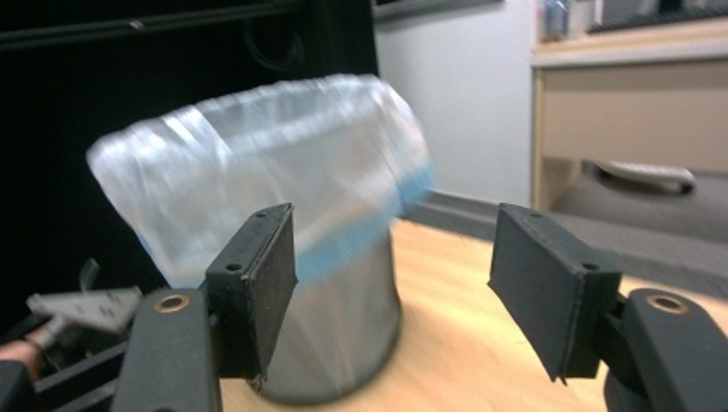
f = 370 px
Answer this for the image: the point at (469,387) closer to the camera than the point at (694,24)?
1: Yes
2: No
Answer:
1
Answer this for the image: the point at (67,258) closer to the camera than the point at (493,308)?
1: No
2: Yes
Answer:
1
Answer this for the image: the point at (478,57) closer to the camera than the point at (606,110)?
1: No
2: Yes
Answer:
1
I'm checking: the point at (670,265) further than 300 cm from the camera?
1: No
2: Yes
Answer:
1
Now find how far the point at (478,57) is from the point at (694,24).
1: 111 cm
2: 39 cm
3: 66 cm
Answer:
3
